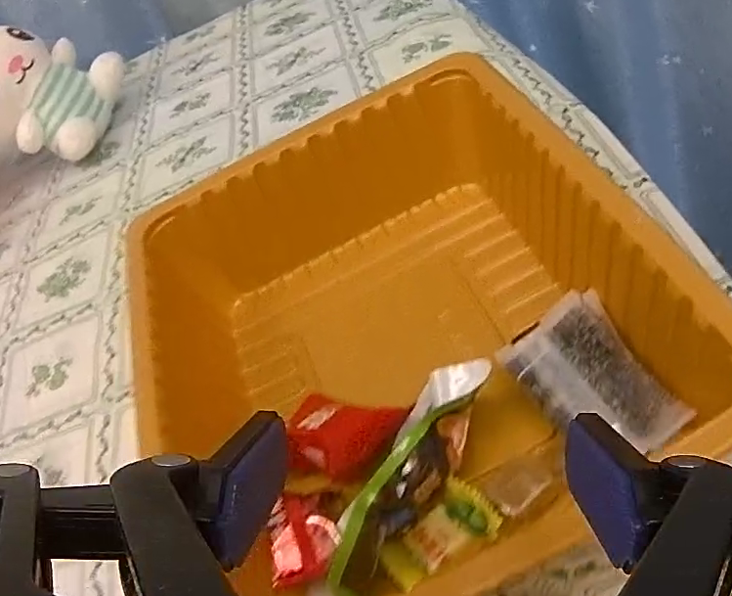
Need to know the nearer one: the spot at pixel [622, 381] or the spot at pixel [264, 136].
=> spot at pixel [622, 381]
Need to know the nearer one: the spot at pixel [596, 6] or the spot at pixel [213, 472].
=> spot at pixel [213, 472]
Need to know the nearer one: the spot at pixel [533, 450] or the spot at pixel [65, 367].
=> spot at pixel [533, 450]
Estimate the camera's range to the spot at pixel [723, 260]. Give it in m. Leave out the unit.
=> 1.070
Measure the spot at pixel [723, 260] to the spot at pixel [213, 472], straight line. Give it in m. Leave out the unit.
=> 1.137
